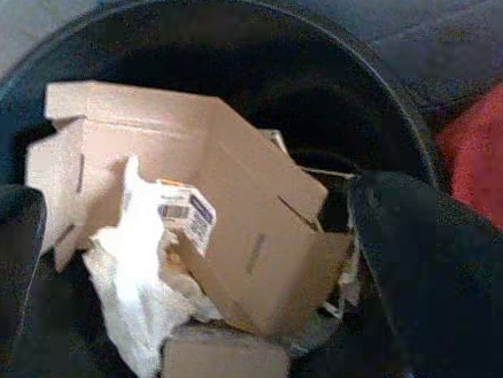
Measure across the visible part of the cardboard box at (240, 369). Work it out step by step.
Real size ≈ 8.0 cm
Opposite edges: (163, 364), (288, 373)
Size in pixels = √((288 - 163)² + (373 - 364)²) = 125 px
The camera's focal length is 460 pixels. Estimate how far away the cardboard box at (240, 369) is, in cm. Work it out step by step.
Depth = focal length · real size / size in pixels = 460 · 8.0 / 125 = 29.4 cm
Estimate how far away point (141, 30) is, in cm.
31.1
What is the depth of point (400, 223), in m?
0.082
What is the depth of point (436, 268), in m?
0.072
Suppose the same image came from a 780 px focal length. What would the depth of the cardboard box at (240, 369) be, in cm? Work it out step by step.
Depth = focal length · real size / size in pixels = 780 · 8.0 / 125 = 49.9 cm
